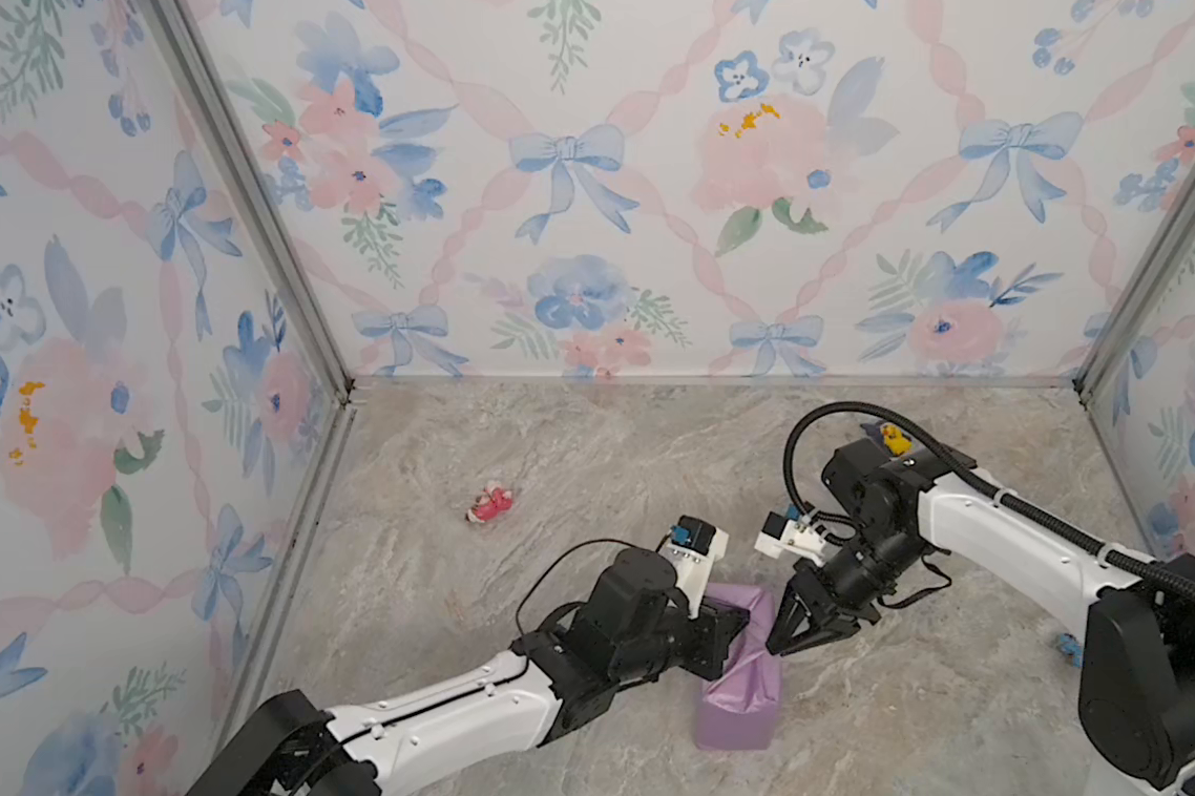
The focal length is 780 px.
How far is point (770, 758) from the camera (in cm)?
87.6
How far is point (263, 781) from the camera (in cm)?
44.7
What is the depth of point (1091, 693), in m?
0.529
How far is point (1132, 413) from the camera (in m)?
1.200
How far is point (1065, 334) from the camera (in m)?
1.232
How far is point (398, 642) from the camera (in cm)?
96.0
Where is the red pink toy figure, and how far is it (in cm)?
(491, 501), 106.2 cm
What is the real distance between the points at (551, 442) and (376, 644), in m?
0.378
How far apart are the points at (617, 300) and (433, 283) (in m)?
0.270
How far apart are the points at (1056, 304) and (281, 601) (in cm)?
117.7
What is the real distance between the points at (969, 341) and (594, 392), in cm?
59.9
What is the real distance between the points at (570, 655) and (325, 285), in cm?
76.5
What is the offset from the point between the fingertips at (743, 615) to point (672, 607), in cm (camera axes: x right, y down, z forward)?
-7.6, -2.3, -7.5
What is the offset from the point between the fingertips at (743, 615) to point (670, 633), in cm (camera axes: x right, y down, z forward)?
-7.8, -0.4, -10.9
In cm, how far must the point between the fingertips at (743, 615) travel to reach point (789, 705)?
15.4
